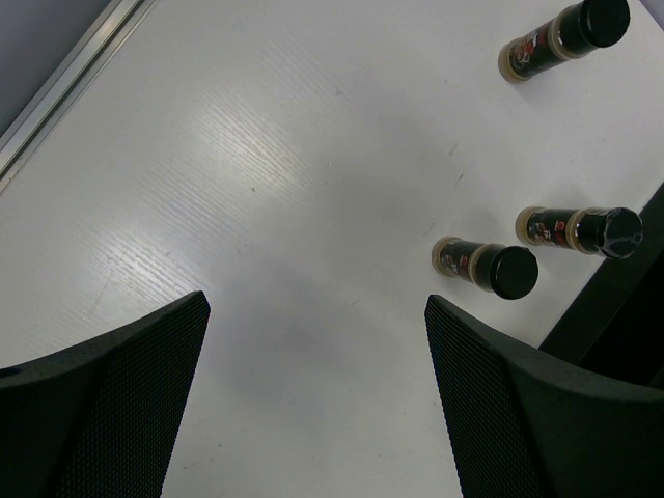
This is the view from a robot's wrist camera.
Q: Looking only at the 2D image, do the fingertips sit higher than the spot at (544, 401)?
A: yes
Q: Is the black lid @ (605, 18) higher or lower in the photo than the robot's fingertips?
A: higher
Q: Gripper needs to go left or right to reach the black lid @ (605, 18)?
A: right
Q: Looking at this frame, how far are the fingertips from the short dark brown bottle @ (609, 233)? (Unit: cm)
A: 27.4 cm
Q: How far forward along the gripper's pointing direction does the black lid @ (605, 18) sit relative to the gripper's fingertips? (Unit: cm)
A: 23.1 cm
